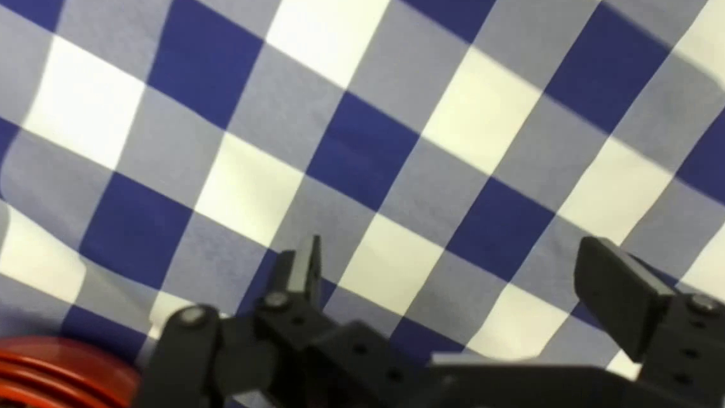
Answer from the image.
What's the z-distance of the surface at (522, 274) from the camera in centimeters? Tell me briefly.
I'd estimate 24.5 cm.
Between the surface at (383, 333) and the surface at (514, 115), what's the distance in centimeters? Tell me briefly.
roughly 13.1 cm
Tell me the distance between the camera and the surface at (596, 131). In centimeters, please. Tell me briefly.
Roughly 22.1 cm from the viewpoint.
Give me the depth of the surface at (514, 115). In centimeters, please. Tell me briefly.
I'd estimate 21.8 cm.
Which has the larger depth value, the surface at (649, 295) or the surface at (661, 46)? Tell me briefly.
The more distant is the surface at (661, 46).
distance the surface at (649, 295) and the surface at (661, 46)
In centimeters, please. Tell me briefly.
Straight line: 13.9 cm.
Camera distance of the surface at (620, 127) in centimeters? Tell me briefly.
Around 22.1 cm.
